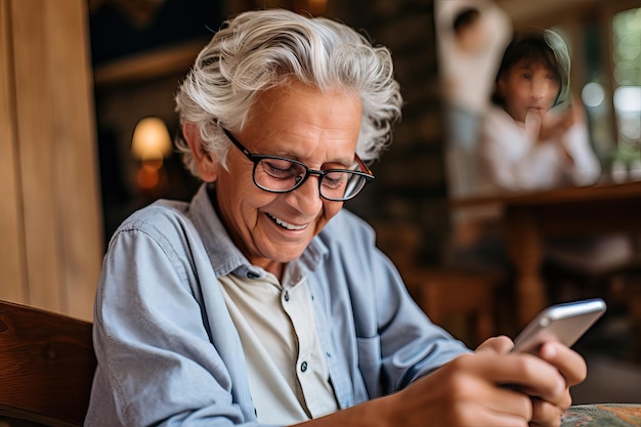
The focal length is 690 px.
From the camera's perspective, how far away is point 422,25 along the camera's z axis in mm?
4582

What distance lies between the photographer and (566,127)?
10.6 ft

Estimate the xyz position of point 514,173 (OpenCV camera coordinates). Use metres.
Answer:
(0.99, -0.20, 3.49)

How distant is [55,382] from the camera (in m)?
0.92

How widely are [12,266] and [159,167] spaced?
13.1 ft

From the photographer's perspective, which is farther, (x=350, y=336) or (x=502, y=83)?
(x=502, y=83)

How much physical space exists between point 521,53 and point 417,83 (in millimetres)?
3445

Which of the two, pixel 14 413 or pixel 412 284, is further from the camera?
pixel 412 284

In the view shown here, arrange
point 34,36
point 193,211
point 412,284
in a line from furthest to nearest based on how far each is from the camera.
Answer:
point 412,284
point 34,36
point 193,211

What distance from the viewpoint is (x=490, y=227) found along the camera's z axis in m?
3.79

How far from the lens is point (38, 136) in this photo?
1.81 meters

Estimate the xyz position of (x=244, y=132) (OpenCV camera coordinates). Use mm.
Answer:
(-111, -117, 995)

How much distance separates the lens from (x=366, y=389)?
1.16m

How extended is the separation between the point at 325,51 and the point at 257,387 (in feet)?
1.60

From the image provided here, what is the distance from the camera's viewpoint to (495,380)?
62 centimetres

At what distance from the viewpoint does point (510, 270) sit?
3256 millimetres

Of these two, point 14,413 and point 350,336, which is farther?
point 350,336

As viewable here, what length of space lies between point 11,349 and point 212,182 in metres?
0.39

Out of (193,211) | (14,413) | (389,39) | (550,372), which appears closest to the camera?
(550,372)

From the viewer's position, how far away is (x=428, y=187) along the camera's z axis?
4660 mm

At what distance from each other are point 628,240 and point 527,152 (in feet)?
2.31

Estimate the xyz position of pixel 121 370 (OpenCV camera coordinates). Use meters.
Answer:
(-0.24, 0.19, 0.81)

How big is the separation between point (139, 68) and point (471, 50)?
9.44 feet
